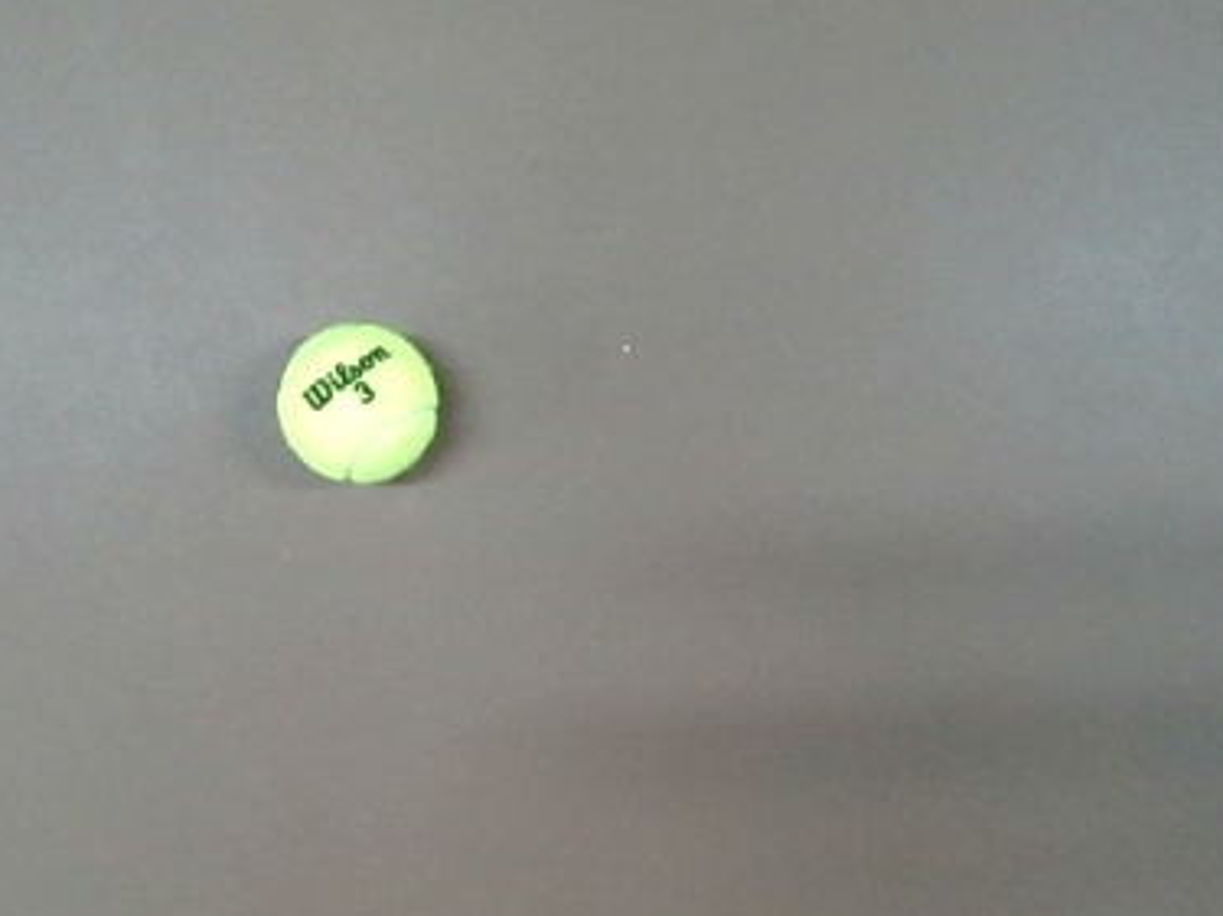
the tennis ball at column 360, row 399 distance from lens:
523 millimetres
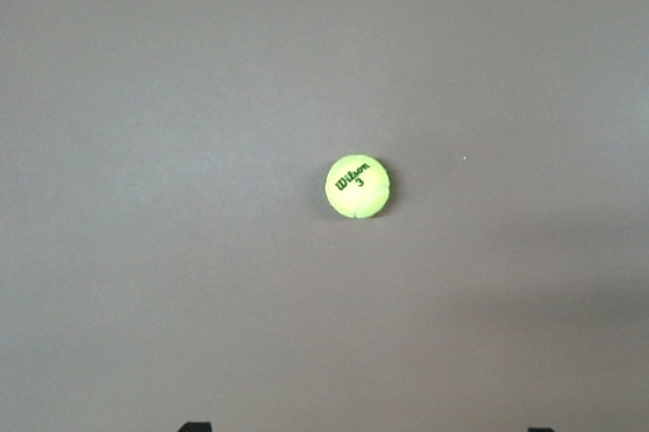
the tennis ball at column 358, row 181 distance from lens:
551 millimetres
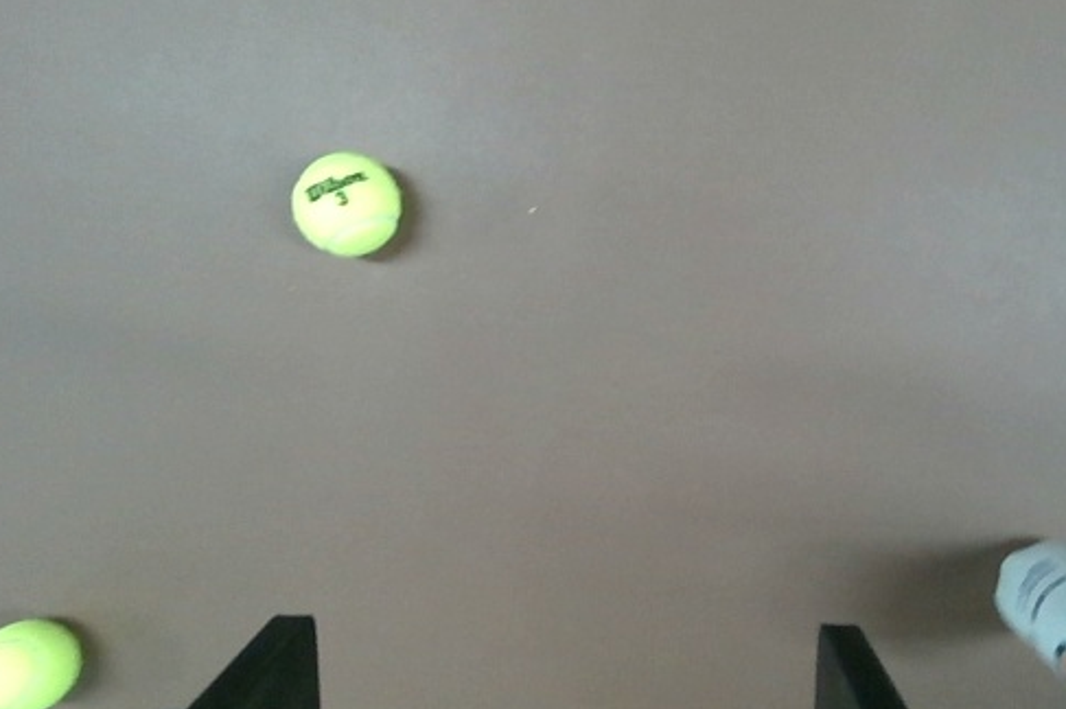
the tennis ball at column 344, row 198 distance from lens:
543 millimetres
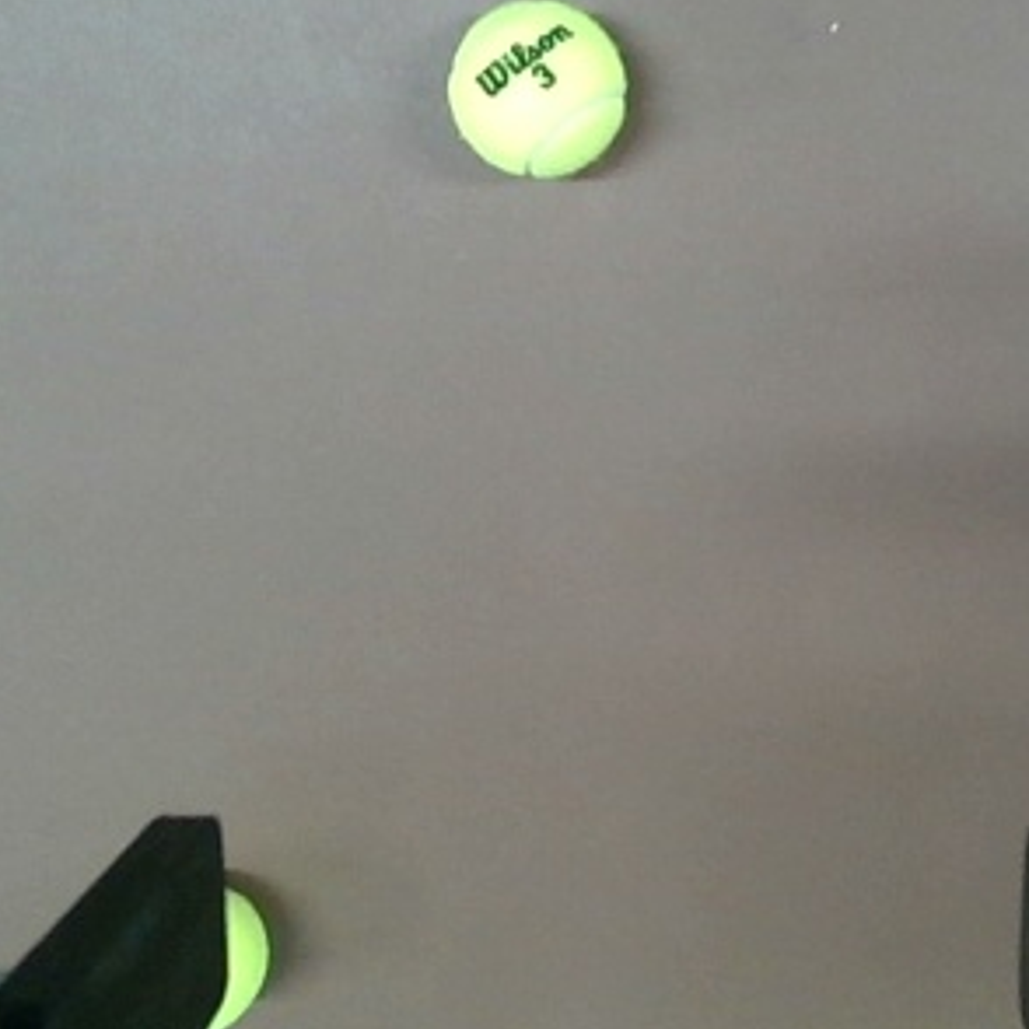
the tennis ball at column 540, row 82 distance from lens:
508 millimetres
